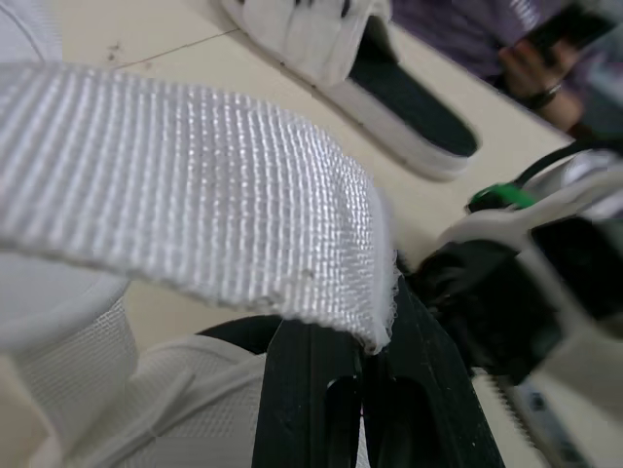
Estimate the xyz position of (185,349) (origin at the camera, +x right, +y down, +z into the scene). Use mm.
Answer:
(-41, 37, 123)

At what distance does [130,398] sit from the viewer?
0.357 ft

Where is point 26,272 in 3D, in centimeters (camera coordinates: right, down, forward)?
(-5.3, 0.7, 7.0)

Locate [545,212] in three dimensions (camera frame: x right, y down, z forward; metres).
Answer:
(0.090, -0.009, 0.148)

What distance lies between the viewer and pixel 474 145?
31.5 centimetres

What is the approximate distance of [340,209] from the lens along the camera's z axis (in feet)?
0.218

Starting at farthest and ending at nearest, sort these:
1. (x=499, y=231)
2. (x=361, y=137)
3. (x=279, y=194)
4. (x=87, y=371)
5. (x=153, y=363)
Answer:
(x=361, y=137) > (x=499, y=231) > (x=153, y=363) > (x=87, y=371) > (x=279, y=194)

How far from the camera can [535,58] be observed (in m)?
0.646

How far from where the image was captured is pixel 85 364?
0.091 meters

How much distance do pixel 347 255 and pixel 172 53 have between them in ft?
0.898

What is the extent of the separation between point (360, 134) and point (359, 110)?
0.018 meters

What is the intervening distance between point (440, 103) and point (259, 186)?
32.4 centimetres

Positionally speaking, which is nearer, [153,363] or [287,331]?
[287,331]

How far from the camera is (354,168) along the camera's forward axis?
73 mm

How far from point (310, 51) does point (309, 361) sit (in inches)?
11.38

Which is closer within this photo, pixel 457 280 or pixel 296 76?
pixel 457 280

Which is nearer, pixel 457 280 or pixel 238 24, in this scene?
pixel 457 280

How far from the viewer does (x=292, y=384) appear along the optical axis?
6.0 centimetres

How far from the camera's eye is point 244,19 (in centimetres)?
31.7

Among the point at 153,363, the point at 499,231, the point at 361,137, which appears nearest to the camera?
the point at 153,363

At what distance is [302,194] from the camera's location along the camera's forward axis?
62mm

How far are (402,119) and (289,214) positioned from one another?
0.257 meters

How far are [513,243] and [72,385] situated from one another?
14.6 centimetres
